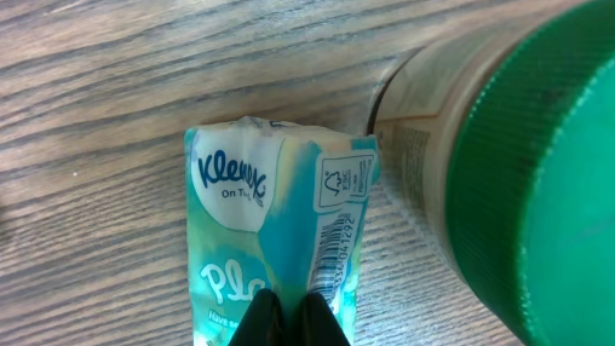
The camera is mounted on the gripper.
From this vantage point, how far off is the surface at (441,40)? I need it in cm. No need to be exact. 12 cm
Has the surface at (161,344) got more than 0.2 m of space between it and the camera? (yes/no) no
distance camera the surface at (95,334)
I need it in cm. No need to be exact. 14 cm
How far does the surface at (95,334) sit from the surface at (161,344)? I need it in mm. 24 mm
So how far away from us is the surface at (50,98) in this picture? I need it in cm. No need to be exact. 12 cm
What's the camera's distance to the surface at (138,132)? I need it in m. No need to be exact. 0.13 m
